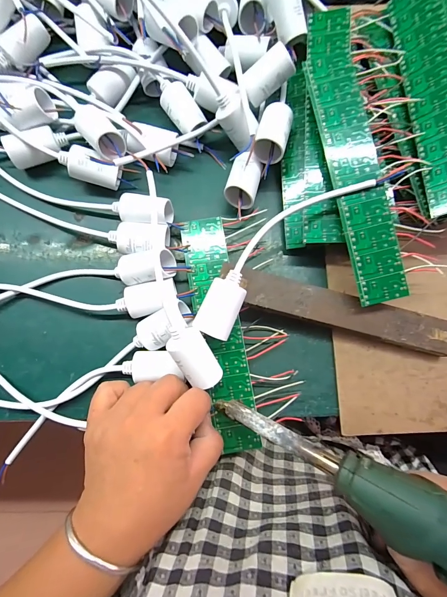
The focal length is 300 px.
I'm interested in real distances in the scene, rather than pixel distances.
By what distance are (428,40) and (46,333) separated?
410 mm

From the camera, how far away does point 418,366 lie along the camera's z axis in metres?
0.277

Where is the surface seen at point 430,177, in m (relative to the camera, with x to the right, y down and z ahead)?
(0.167, -0.097, 0.255)

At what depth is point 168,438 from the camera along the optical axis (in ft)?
0.638

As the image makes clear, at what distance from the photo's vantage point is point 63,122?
0.985ft

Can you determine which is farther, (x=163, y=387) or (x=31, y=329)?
(x=31, y=329)

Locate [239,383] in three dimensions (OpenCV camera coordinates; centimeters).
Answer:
(1.3, 7.4, 25.9)

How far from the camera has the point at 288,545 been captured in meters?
0.192

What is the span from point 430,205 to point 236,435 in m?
0.245

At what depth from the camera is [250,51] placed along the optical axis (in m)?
0.297

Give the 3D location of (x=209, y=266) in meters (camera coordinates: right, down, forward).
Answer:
(-0.013, -0.028, 0.278)

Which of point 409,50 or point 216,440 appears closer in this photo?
point 216,440

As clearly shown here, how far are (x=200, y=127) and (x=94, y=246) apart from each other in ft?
0.494

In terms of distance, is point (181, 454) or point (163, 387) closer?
point (181, 454)

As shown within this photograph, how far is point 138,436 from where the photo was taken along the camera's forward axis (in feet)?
0.625

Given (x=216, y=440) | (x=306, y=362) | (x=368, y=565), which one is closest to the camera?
(x=368, y=565)

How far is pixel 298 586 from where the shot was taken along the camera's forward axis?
0.168 meters

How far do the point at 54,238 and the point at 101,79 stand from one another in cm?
15.7

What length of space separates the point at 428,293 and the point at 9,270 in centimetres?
39.5

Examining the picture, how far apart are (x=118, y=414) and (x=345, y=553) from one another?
17.0 centimetres

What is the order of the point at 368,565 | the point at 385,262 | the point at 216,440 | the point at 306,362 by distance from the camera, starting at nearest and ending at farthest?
the point at 368,565 → the point at 216,440 → the point at 385,262 → the point at 306,362

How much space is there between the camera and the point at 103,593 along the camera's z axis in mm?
187

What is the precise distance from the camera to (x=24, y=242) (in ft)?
0.945
